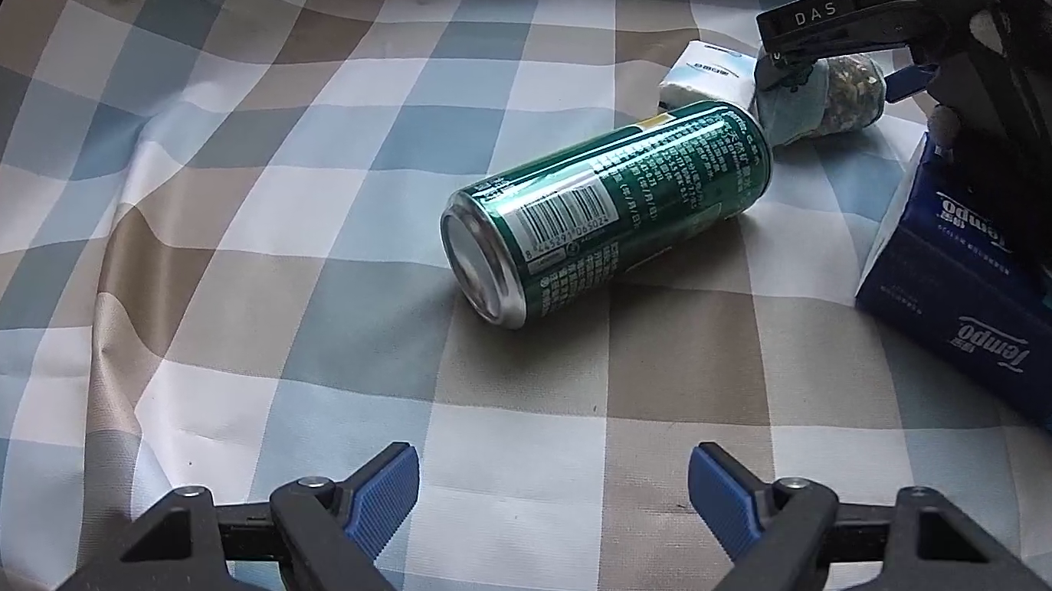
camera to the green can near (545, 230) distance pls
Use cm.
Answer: 18.9 centimeters
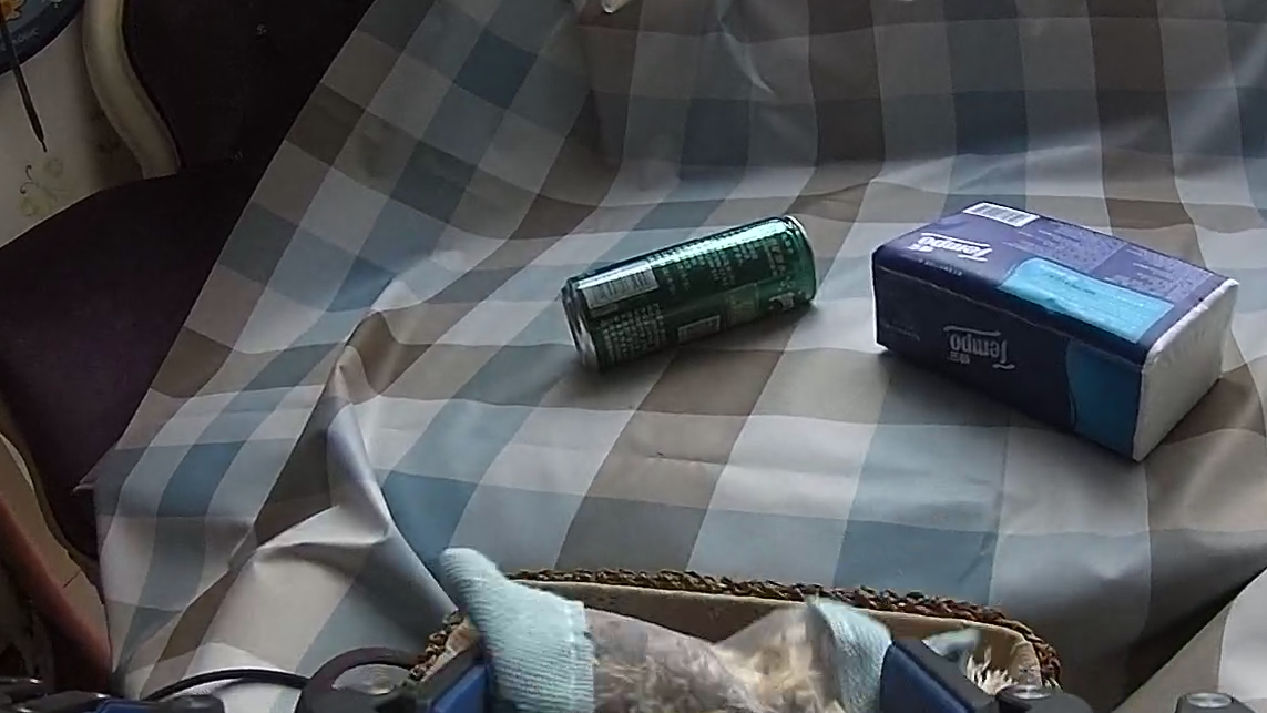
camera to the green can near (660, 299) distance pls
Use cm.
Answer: 44.6 centimeters
